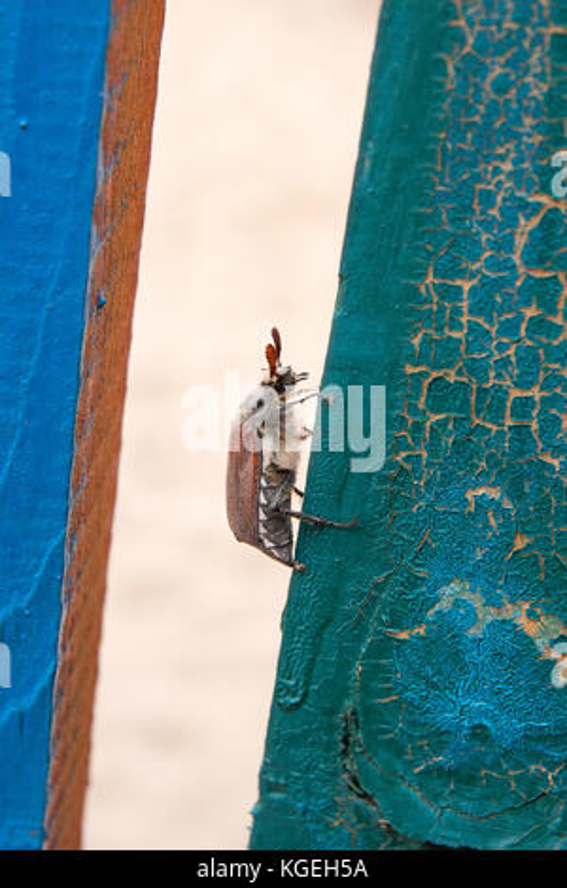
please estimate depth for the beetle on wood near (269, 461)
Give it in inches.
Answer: 7.8 inches.
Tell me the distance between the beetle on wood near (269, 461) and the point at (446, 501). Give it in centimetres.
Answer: 5.3 centimetres.
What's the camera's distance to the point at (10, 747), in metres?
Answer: 0.156 metres.
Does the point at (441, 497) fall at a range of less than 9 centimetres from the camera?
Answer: No.
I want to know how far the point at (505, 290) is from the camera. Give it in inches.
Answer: 5.6 inches.
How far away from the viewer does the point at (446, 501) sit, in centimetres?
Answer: 14.9 centimetres.
